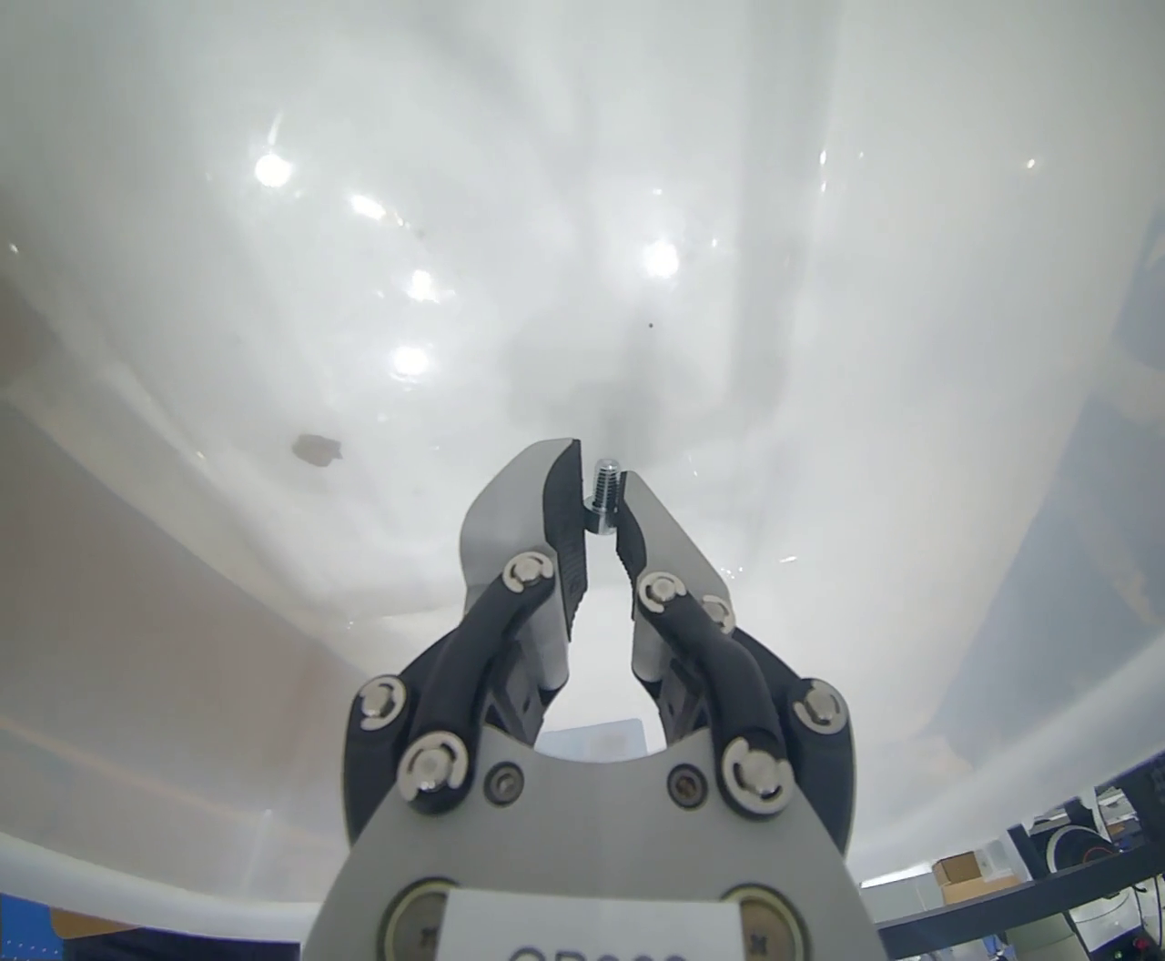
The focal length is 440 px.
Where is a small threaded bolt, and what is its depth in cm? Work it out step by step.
Pixel: (604, 501)
Edges: (598, 533), (606, 458)
Span in pixels = sqrt((606 - 598)**2 + (533 - 458)**2) = 75 px
True span ~ 2.3 cm
Distance = focal length * true span / span in pixels = 440 * 2.3 / 75 = 13.5 cm
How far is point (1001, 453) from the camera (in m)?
0.145
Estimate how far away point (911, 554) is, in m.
0.181
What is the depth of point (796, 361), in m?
0.122
